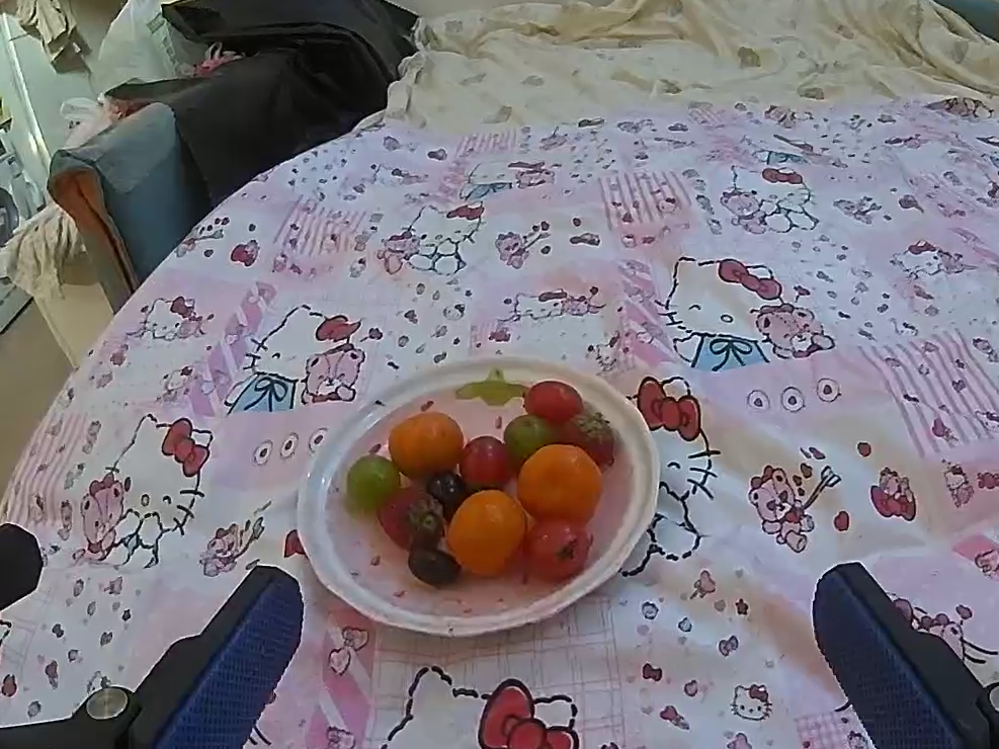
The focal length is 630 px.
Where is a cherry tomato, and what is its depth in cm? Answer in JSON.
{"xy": [557, 544], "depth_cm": 29.1}
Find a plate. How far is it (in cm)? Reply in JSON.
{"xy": [354, 558], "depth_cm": 31.3}
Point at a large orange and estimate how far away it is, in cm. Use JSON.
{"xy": [557, 485], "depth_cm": 31.1}
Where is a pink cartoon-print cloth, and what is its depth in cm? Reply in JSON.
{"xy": [888, 338], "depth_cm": 37.8}
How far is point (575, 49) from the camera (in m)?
1.216
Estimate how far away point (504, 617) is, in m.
0.266
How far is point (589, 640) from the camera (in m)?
0.267
